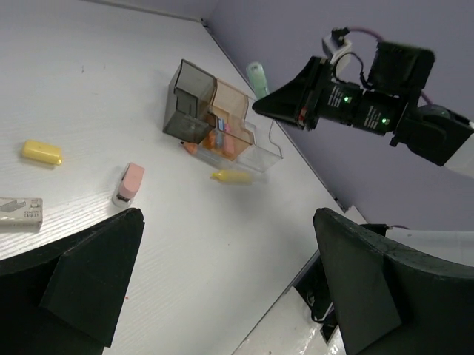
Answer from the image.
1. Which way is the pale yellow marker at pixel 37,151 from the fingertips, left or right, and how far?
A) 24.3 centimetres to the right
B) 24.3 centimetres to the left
B)
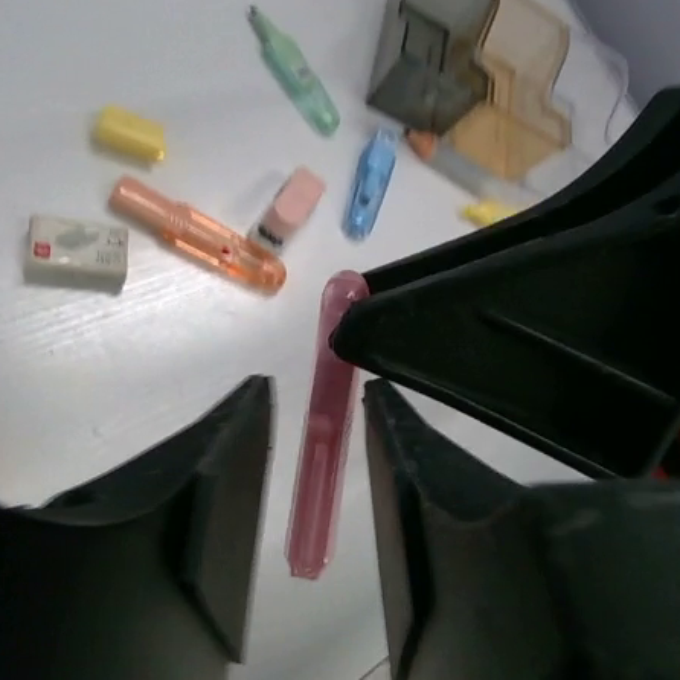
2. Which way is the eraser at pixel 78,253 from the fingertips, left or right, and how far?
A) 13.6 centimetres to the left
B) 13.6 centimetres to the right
A)
